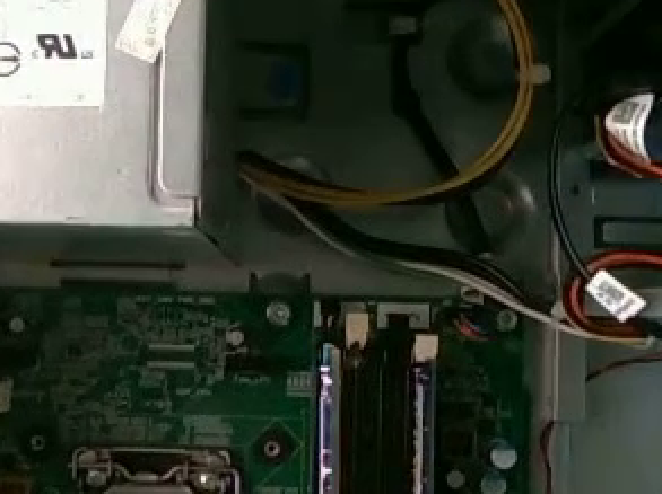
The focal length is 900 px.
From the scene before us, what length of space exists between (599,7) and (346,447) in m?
0.165

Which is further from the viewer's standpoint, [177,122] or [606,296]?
[606,296]

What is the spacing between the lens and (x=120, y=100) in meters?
0.146

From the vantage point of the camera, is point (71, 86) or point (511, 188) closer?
point (71, 86)

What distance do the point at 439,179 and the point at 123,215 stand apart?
0.172m

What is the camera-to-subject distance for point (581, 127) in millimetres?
298

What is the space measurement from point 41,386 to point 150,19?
0.168m

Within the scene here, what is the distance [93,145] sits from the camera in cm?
14.5

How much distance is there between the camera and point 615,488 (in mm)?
303

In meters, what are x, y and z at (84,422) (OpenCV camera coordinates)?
(-0.079, 0.056, 0.279)

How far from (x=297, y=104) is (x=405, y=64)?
3.8 centimetres

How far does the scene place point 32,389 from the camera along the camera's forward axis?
0.279m

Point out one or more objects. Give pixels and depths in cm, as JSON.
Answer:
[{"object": "motherboard", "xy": [44, 425], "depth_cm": 27.8}]

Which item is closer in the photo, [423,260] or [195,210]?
[195,210]

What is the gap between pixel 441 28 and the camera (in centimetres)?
30.5

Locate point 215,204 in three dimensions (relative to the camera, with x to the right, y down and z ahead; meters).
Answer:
(-0.023, -0.008, 0.177)

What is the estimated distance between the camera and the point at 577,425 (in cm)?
30.2

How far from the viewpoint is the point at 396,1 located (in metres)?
0.306
